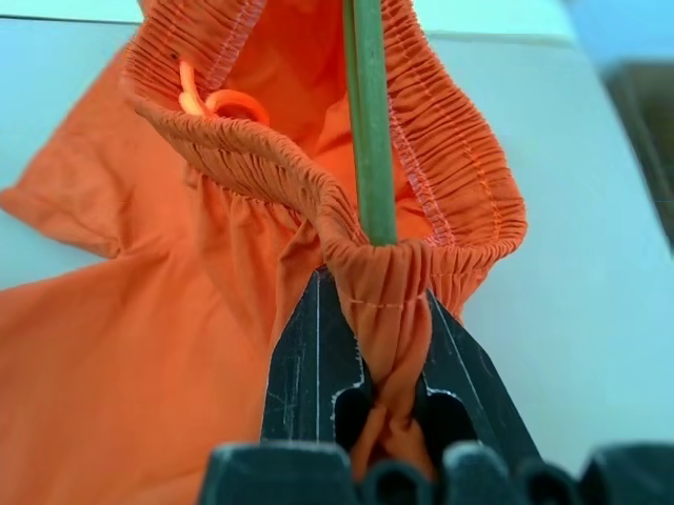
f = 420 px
### For pixel (101, 331) and pixel (25, 262), which is farther from the camera?
[a] pixel (101, 331) [b] pixel (25, 262)
b

### Tell me the distance between pixel (101, 331) and pixel (143, 471).
[a] 77mm [b] 52mm
a

### Can you tell how far pixel (369, 127) is from the camera?
[a] 70mm [b] 103mm [c] 154mm
a

### how much further is pixel (143, 471) than pixel (478, 266) from the cam
[a] 92mm [b] 174mm
a

